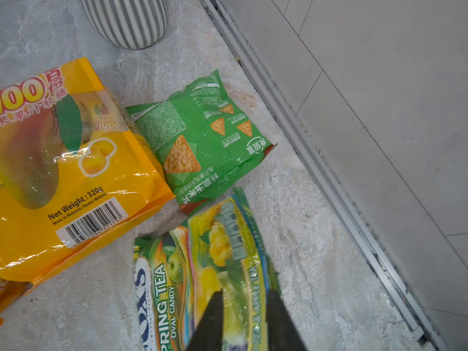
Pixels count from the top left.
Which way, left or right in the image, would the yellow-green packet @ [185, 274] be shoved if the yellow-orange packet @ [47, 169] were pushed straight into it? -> right
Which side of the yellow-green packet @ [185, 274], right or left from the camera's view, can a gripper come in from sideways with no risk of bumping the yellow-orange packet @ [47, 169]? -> right
